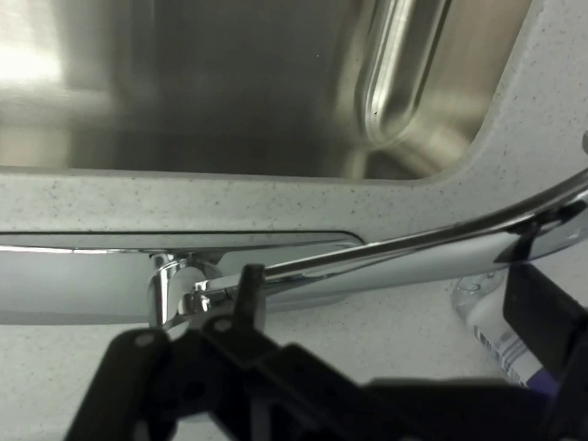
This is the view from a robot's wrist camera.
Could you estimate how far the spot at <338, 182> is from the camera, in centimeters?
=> 27.7
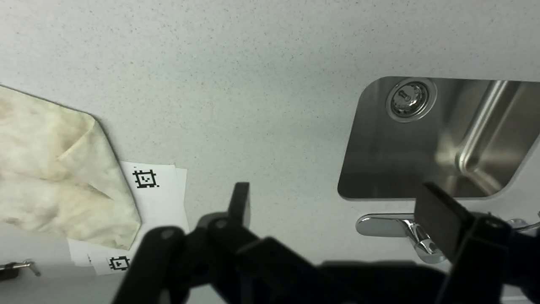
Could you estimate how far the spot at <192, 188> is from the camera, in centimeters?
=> 58.7
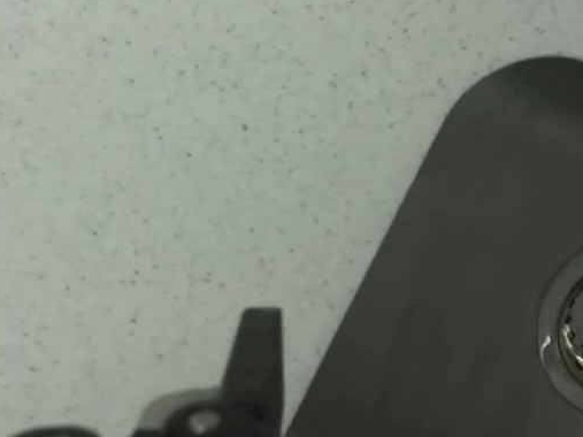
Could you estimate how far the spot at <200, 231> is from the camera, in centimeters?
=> 31.7
